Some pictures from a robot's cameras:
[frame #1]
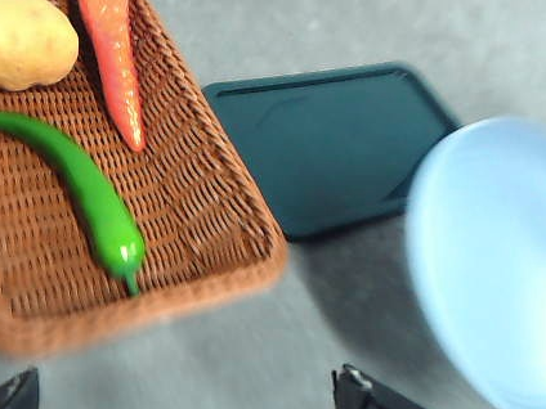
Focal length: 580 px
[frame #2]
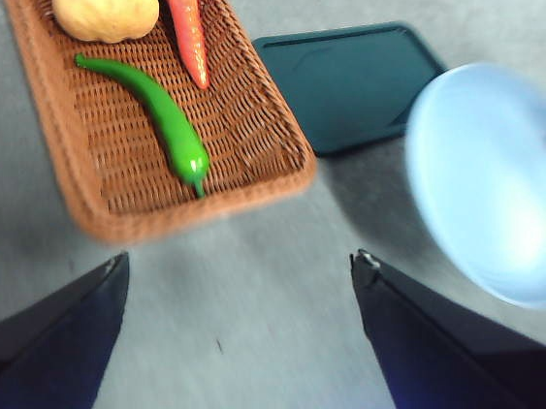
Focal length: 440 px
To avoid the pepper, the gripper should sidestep right.
